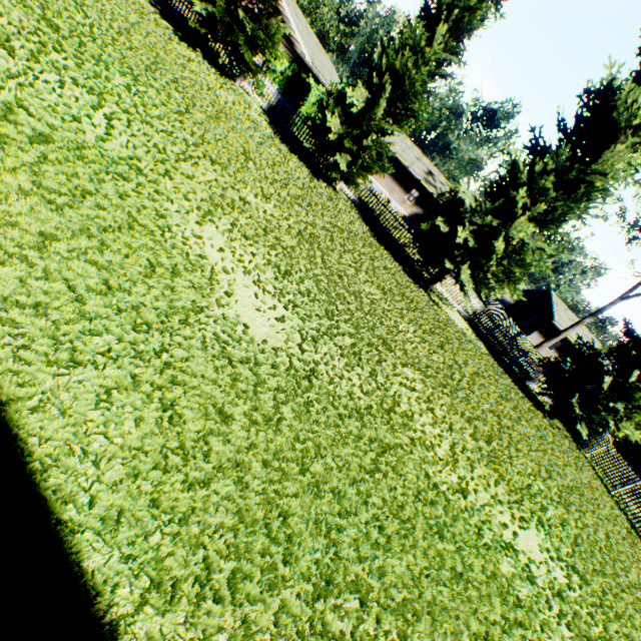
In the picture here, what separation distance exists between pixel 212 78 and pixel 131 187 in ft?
38.6

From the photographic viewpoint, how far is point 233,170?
25.3 ft

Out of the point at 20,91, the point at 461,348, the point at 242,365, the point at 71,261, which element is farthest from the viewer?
the point at 461,348

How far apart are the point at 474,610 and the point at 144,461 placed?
4016 millimetres

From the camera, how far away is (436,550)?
12.7ft

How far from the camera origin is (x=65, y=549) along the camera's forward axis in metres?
1.74

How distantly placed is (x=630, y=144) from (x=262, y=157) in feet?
42.8

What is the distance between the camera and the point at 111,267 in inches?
127

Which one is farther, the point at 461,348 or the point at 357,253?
the point at 461,348

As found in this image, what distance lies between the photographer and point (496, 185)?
13.5 meters

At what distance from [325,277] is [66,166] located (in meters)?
4.66

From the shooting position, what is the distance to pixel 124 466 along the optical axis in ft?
7.19

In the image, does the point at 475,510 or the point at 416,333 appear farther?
the point at 416,333

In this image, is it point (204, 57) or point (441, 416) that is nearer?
point (441, 416)

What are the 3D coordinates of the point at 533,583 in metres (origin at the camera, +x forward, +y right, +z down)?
(4.88, 3.24, 4.00)

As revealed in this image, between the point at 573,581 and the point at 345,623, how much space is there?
6156 mm

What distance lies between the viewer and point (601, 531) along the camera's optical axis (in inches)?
372

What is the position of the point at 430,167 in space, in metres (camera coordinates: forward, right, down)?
(38.53, 13.18, -18.36)

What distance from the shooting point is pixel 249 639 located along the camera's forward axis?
6.79 ft

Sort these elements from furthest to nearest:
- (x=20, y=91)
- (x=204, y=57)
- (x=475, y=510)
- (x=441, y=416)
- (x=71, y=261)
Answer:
(x=204, y=57)
(x=441, y=416)
(x=475, y=510)
(x=20, y=91)
(x=71, y=261)

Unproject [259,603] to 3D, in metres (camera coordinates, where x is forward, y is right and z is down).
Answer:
(2.24, -0.42, 1.98)

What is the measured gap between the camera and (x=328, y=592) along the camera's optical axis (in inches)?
101

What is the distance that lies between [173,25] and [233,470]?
20580 mm
